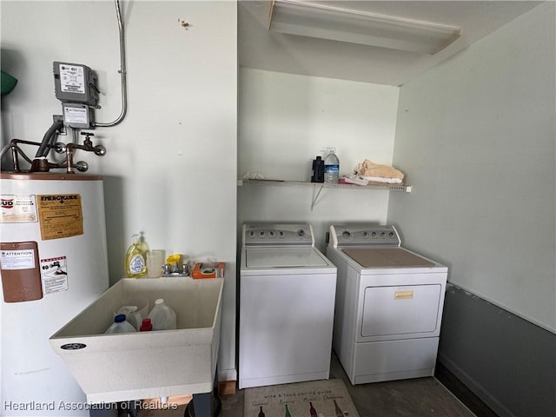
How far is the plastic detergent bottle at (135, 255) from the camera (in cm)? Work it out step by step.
Endpoints: (135, 234), (136, 277)
True span ≈ 24.6 cm
Apparent span = √((136 - 135)² + (277 - 234)²) = 43 px
Focal length ≈ 230 px
Distance = focal length · true span / apparent span = 230 · 24.6 / 43 = 131.6 cm
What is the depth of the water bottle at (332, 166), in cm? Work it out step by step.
Endpoints: (331, 148), (331, 183)
True span ≈ 31.0 cm
Apparent span = 183 - 148 = 35 px
Distance = focal length · true span / apparent span = 230 · 31.0 / 35 = 203.7 cm
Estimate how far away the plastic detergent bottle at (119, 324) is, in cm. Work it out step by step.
Endpoints: (105, 331), (136, 329)
True span ≈ 13.5 cm
Apparent span = √((136 - 105)² + (331 - 329)²) = 31 px
Distance = focal length · true span / apparent span = 230 · 13.5 / 31 = 100.2 cm
